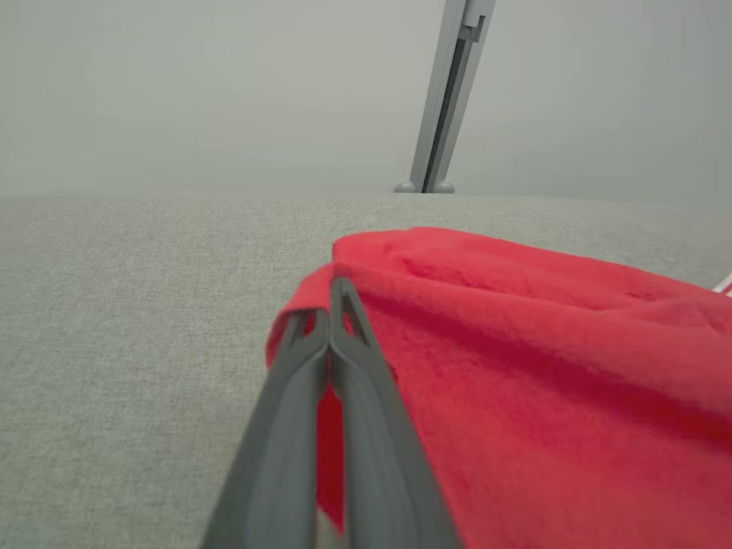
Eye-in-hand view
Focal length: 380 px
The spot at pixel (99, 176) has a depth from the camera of 59 centimeters.
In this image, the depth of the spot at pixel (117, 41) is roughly 47 centimeters.
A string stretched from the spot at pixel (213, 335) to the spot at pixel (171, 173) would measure 52 centimeters.
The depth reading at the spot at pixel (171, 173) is 61 centimeters.
